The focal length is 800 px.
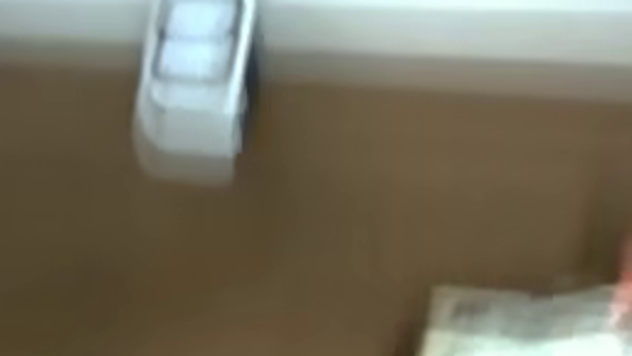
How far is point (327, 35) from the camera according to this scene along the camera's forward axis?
76.7cm

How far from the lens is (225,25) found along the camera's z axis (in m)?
0.682

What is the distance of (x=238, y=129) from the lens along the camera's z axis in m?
0.685

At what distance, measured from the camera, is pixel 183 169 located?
0.690 meters

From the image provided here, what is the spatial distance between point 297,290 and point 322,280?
20mm

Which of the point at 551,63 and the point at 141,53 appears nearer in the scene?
the point at 551,63

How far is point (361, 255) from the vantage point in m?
0.611

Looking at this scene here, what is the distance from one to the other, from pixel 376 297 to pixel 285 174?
144 mm

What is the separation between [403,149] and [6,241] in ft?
1.115

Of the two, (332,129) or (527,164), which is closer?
(527,164)

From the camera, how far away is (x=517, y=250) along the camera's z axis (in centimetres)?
59.9

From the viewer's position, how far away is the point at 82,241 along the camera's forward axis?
0.652m

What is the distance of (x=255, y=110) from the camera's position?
0.726 metres

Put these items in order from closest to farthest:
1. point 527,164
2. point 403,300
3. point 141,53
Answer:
point 403,300 → point 527,164 → point 141,53

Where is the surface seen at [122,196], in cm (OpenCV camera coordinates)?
(-16.4, 1.7, 67.7)

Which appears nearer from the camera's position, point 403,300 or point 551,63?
point 403,300

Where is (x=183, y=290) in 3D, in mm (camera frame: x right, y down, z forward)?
(-101, 87, 609)

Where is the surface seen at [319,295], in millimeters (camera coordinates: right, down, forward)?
(3, 88, 592)

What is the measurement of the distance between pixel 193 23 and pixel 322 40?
13.6 centimetres

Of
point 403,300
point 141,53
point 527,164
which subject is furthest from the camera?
point 141,53

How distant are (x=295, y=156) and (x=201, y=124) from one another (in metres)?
0.083

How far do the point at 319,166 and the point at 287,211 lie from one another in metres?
0.052

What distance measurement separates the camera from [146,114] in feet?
2.267
